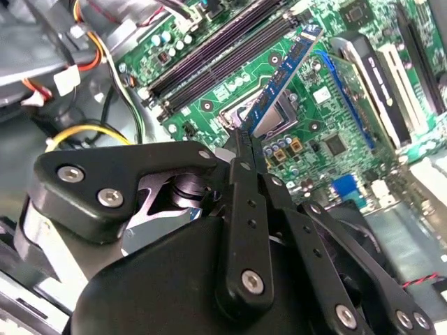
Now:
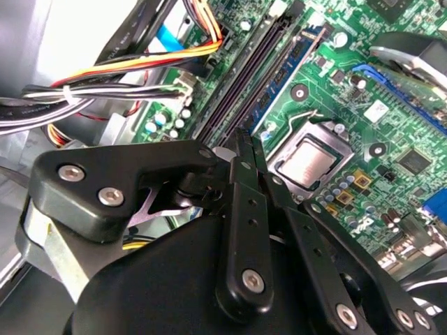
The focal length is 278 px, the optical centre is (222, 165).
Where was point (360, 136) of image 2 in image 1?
[305, 110]
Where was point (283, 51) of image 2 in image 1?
[273, 22]
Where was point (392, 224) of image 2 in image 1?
[306, 189]
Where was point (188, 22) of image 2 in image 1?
out of view
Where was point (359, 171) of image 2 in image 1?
[296, 138]
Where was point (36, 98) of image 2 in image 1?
out of view
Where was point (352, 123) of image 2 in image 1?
[303, 98]
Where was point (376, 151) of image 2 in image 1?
[313, 126]
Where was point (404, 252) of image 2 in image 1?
hidden
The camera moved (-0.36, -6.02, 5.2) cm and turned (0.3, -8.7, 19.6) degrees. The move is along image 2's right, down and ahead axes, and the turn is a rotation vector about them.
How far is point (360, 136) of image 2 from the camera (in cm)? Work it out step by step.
Same point in image 1: (305, 110)
Lens distortion: small
Without the rotation = (305, 110) rotated by (-0.3, 8.7, -19.6) degrees = (328, 75)
Shift in y = 75 − 136 = -61 px
Pixels from centre = 75 − 165 = -90 px
Depth = (focal length × move down − pixels from centre × move ahead) ÷ shift = (278 × (-6.02) − (-90) × 5.2) ÷ (-61) = (-1673.56 − (-468)) ÷ (-61) = -1205.56 ÷ (-61) = 19.8 cm
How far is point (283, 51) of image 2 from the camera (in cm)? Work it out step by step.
Same point in image 1: (273, 22)
Lens distortion: small
Without the rotation = (273, 22) rotated by (-0.3, 8.7, -19.6) degrees = (264, 4)
Shift in y = 4 − 51 = -47 px
Pixels from centre = 4 − 165 = -161 px
Depth = (focal length × move down − pixels from centre × move ahead) ÷ shift = (278 × (-6.02) − (-161) × 5.2) ÷ (-47) = (-1673.56 − (-837.2)) ÷ (-47) = -836.36 ÷ (-47) = 17.8 cm
